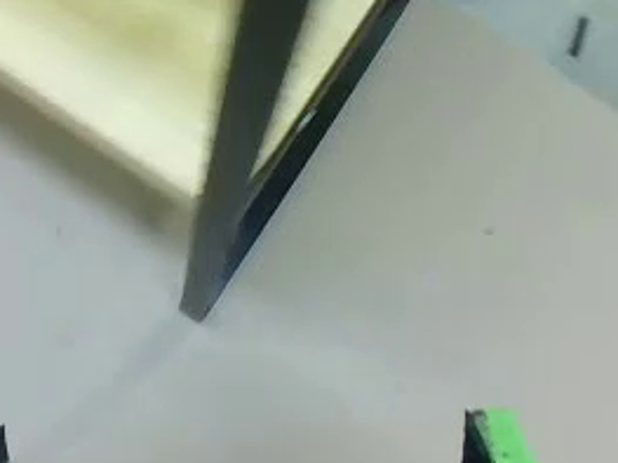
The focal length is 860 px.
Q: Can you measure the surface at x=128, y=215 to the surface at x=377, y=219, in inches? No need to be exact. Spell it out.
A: Four inches.
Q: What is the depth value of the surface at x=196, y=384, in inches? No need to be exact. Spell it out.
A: Fourteen inches.
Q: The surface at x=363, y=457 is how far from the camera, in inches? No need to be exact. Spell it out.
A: Fourteen inches.
